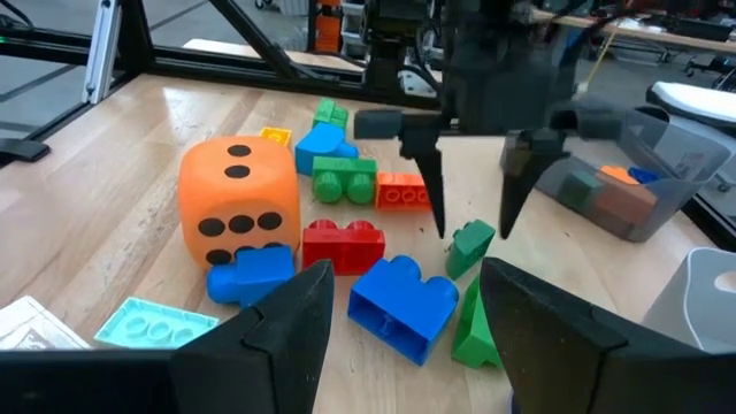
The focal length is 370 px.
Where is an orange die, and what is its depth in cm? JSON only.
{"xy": [238, 184], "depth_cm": 24.5}
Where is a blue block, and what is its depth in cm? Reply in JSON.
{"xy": [399, 306], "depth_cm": 24.7}
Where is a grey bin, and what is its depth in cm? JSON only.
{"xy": [704, 314], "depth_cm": 27.9}
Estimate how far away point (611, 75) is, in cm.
332.8
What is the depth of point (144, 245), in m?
0.299
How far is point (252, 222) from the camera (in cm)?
25.4
